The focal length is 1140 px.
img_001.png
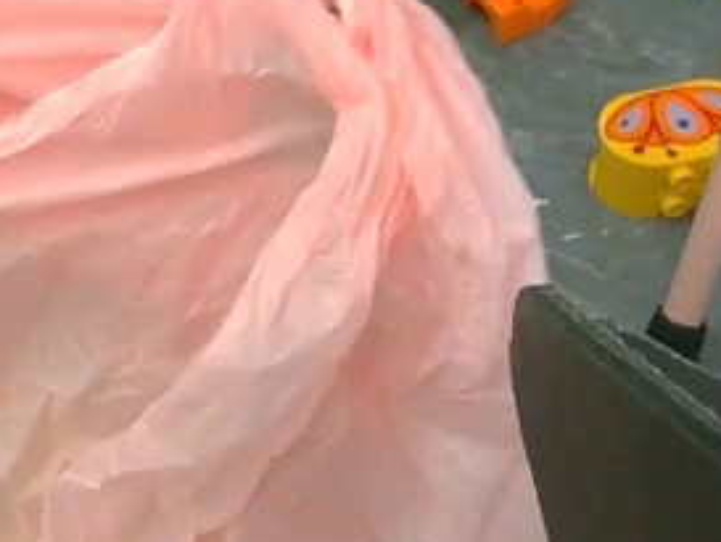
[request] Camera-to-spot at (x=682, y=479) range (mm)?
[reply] 102 millimeters
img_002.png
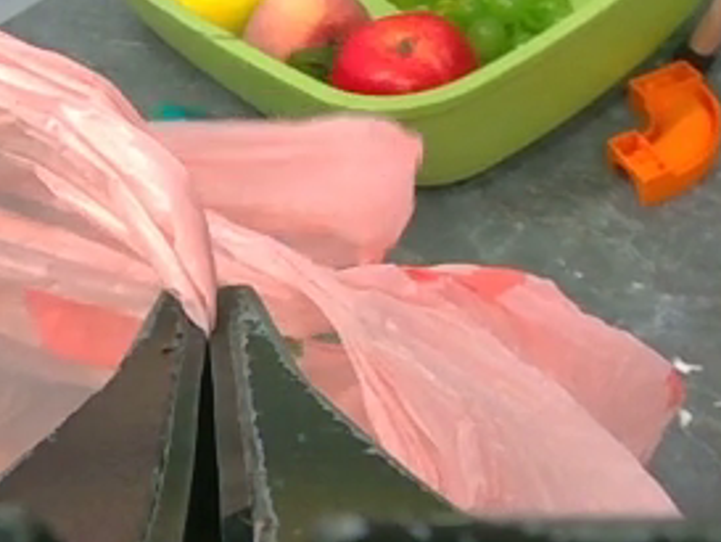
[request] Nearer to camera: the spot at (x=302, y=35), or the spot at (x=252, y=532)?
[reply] the spot at (x=252, y=532)
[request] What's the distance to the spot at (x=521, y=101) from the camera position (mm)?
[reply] 526 millimeters
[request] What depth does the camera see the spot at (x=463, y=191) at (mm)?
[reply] 575 millimeters
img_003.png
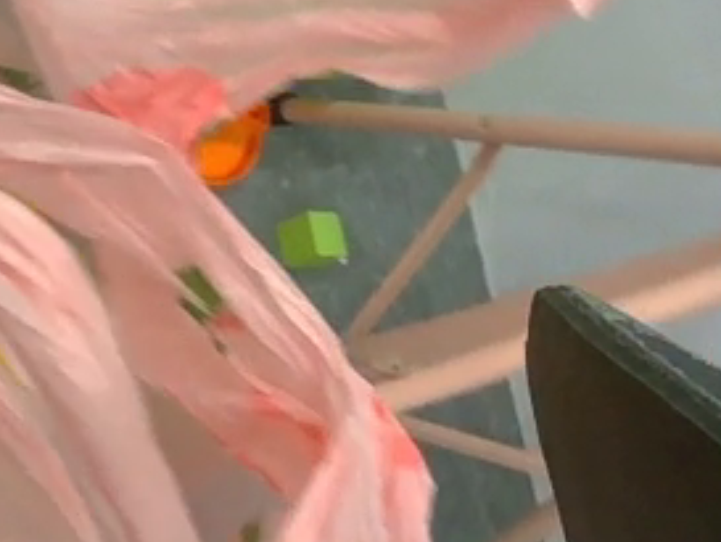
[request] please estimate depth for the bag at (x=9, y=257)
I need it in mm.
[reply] 177 millimeters
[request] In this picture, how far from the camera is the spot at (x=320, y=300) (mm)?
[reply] 619 millimeters
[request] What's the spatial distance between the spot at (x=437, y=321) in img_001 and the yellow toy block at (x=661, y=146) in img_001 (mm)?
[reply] 269 millimeters
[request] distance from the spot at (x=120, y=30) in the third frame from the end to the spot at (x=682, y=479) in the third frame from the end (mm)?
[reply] 139 millimeters
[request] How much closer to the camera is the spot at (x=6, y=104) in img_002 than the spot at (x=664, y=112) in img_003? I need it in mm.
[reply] 572 millimeters
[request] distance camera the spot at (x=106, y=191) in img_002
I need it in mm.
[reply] 134 millimeters
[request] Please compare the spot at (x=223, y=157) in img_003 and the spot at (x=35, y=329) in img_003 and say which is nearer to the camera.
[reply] the spot at (x=35, y=329) in img_003
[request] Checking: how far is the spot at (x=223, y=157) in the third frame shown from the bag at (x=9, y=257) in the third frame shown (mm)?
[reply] 395 millimeters
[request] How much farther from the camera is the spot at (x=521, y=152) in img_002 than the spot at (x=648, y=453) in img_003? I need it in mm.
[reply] 473 millimeters
